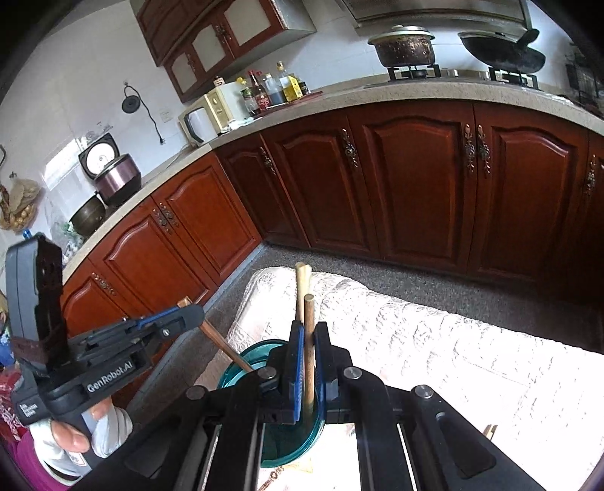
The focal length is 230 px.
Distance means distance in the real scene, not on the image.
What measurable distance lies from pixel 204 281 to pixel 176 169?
645 millimetres

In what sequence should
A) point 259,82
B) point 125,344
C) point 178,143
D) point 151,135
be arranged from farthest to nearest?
point 178,143
point 151,135
point 259,82
point 125,344

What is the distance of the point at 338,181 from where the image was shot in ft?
2.831

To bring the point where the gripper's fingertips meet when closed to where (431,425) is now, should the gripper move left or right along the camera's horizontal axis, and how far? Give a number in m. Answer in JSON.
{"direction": "right", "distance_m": 0.037}

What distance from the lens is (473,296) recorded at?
801 mm

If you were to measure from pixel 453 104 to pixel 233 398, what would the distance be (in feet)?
2.390

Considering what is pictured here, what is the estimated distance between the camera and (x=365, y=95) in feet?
1.732

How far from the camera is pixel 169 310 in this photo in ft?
0.518

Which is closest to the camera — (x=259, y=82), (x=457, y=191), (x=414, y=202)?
(x=457, y=191)

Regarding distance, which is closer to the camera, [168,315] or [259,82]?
[168,315]

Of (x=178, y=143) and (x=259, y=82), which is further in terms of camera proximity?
(x=178, y=143)

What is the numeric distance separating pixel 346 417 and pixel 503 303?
104.5 centimetres

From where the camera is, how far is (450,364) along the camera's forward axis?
8.65 inches

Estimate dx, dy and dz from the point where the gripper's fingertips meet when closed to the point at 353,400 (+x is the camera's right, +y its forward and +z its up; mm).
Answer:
(16, -57, -12)

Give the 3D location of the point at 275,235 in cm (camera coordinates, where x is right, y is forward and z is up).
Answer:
(-19.0, 141.1, 19.2)

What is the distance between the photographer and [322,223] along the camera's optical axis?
109.8 cm

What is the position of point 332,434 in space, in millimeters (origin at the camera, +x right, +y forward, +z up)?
(33, 241, -217)

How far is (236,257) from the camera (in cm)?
139.7

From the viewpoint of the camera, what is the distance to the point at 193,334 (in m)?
1.227

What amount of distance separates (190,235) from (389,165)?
1.002 m

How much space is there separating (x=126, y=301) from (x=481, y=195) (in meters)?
1.518

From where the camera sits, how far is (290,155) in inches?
34.86

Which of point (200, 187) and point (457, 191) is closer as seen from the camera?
point (457, 191)

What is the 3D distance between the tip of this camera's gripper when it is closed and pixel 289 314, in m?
0.235

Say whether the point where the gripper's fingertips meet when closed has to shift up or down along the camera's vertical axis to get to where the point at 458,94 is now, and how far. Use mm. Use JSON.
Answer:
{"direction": "up", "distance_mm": 478}

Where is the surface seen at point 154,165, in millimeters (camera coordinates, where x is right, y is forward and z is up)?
(-1075, 1270, 717)

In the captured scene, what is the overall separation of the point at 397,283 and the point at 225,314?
3.100 ft
